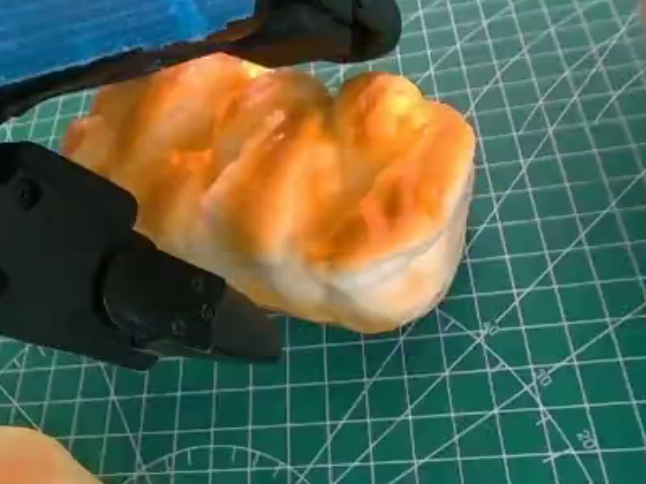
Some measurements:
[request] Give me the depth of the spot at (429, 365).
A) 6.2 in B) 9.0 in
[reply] A
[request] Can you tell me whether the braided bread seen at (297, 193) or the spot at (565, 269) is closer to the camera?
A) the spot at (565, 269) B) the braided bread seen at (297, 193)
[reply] B
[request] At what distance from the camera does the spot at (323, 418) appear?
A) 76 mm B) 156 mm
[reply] B
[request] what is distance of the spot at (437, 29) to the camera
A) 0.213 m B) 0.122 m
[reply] A
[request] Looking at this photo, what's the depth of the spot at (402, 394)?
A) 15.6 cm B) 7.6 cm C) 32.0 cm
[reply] A
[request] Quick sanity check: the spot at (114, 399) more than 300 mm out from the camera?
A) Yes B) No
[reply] B
